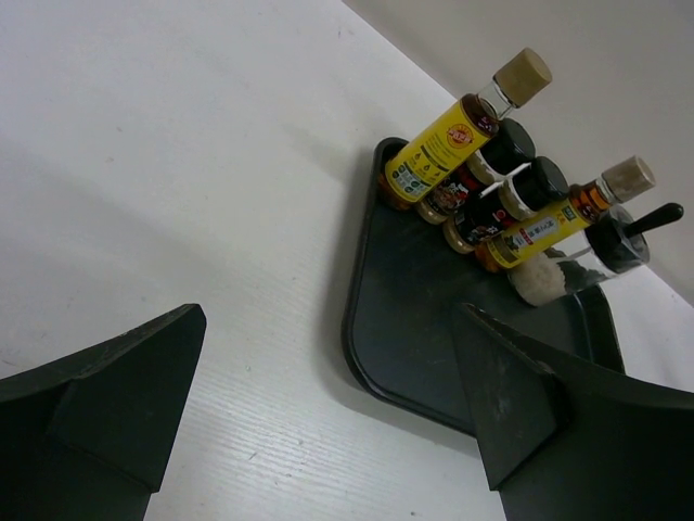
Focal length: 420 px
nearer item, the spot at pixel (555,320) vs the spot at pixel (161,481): The spot at pixel (161,481).
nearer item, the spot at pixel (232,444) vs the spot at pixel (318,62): The spot at pixel (232,444).
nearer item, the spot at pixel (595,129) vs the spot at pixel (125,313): The spot at pixel (125,313).
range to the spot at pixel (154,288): 22.7 cm.
